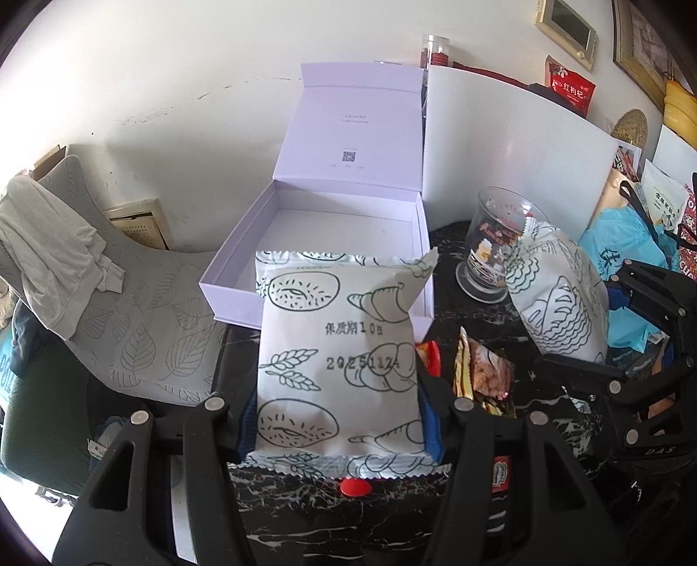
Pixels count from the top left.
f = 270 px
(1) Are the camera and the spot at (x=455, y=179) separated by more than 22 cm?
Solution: yes
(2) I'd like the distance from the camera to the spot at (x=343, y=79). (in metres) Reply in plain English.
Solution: Along the camera's viewing axis, the spot at (x=343, y=79) is 0.397 m out.
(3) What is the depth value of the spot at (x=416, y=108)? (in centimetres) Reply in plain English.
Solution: The camera is separated from the spot at (x=416, y=108) by 38.7 cm.
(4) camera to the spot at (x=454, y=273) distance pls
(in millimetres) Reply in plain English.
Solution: The spot at (x=454, y=273) sits 333 mm from the camera.
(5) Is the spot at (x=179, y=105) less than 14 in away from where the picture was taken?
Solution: no
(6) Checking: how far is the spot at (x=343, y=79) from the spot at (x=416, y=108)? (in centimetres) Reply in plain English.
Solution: The spot at (x=343, y=79) and the spot at (x=416, y=108) are 14.6 cm apart.
